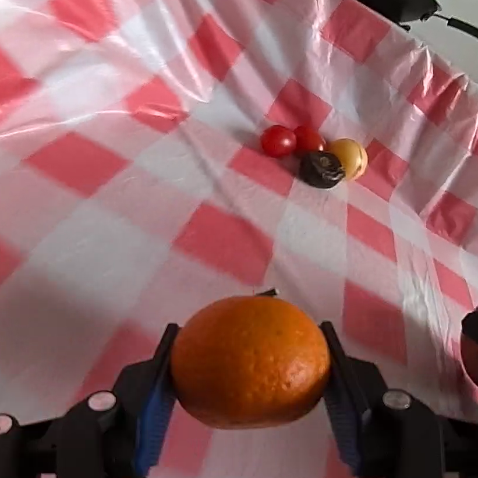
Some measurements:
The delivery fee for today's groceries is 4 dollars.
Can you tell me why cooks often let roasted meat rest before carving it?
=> Resting lets the juices settle back into the meat, so less runs out when it is cut.
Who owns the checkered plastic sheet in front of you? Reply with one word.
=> Unknown
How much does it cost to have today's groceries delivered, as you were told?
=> The delivery fee is 4 dollars.
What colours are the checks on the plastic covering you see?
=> The checks are red, pink and white.
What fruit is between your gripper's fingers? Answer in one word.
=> Orange
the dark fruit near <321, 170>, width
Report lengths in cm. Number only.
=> 4.4
